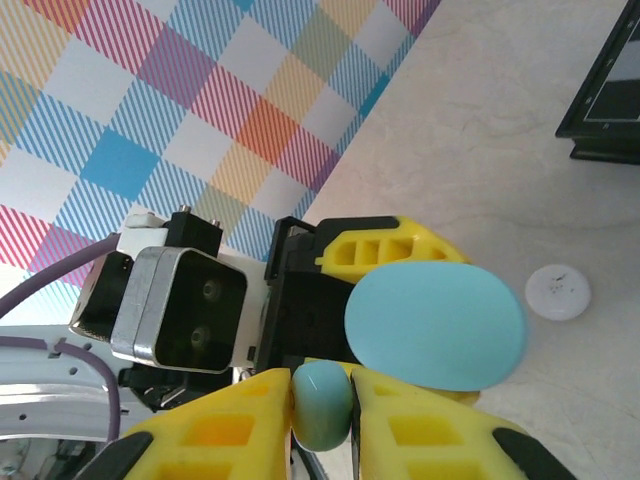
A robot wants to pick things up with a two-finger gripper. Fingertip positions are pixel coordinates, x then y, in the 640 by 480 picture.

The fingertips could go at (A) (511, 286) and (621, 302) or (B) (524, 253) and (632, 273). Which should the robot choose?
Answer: A

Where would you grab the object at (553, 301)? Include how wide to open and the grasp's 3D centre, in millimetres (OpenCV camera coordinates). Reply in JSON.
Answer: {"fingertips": [[512, 281], [619, 309]], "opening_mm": 87, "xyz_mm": [214, 46, 341]}

